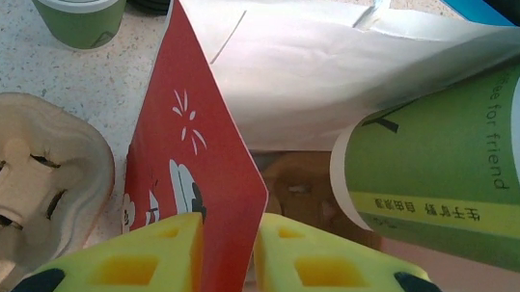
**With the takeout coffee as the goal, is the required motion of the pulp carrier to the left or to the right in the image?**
right

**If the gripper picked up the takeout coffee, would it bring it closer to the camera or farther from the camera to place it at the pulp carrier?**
farther

